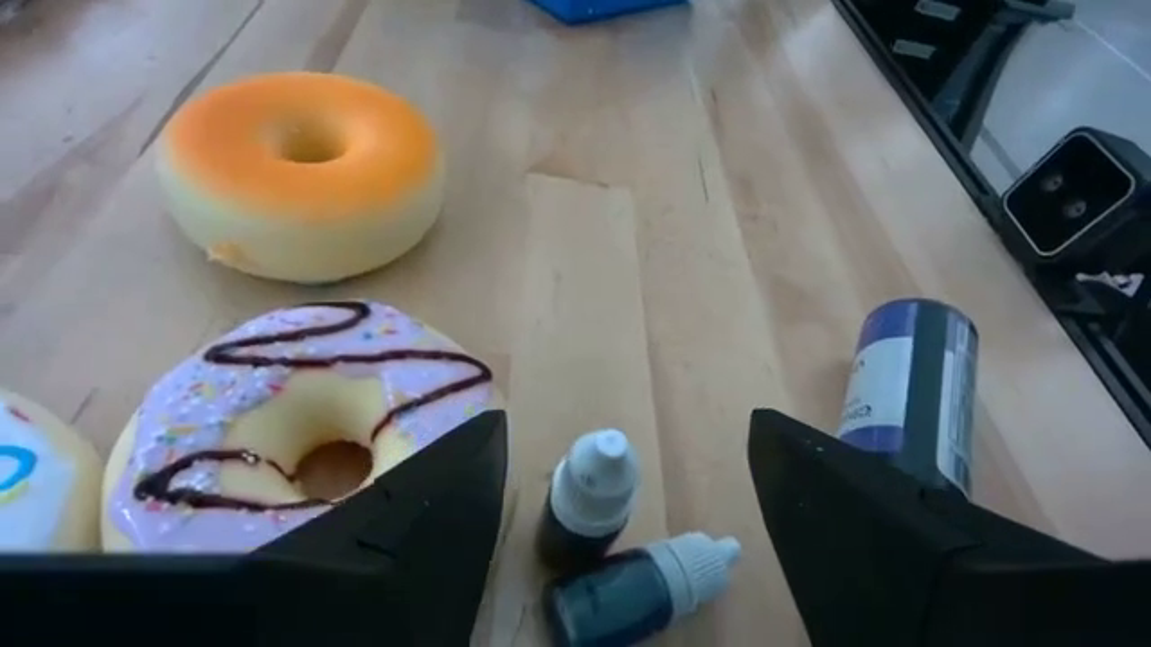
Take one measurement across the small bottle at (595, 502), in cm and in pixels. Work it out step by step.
Actual span ≈ 1.7 cm
Endpoints: (549, 489), (628, 511)
Span in the image = sqrt((628 - 549)^2 + (511 - 489)^2) = 82 px
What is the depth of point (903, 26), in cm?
58.8
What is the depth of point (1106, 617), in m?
0.04
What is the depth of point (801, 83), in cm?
34.6
